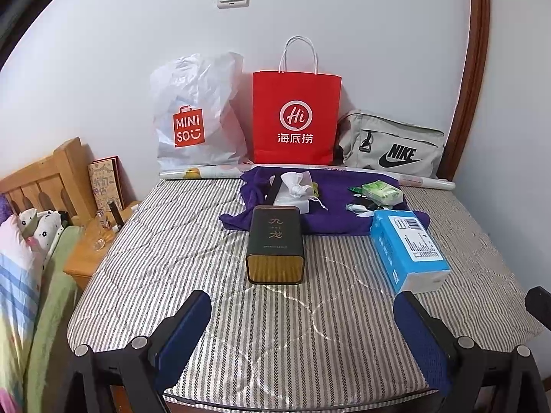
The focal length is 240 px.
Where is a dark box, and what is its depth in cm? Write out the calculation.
Position in the image: (274, 244)
Edges: (247, 244), (303, 244)
Apparent span = 303 − 247 = 56 px
True span ≈ 7.7 cm
Depth = focal length × true span / apparent span = 240 × 7.7 / 56 = 33.0 cm
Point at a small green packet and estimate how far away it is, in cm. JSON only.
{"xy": [383, 191], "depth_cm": 44.9}
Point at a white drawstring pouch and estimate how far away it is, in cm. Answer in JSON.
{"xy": [294, 191], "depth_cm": 44.3}
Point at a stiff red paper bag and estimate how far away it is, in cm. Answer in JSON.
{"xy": [296, 115], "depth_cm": 56.9}
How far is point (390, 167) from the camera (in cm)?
63.6
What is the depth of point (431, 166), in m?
0.658
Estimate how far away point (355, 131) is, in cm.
62.5
